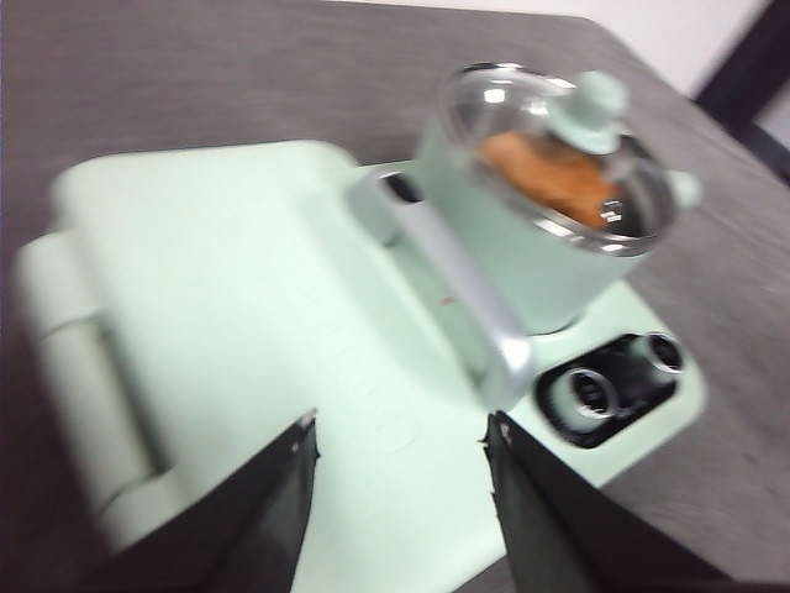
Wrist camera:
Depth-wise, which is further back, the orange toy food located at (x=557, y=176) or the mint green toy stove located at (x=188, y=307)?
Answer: The orange toy food, by depth.
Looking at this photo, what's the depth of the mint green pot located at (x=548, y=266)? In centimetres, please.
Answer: Estimated at 30.6 centimetres.
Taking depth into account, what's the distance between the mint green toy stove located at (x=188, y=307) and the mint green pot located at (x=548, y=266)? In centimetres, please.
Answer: Around 18.5 centimetres, point to point.
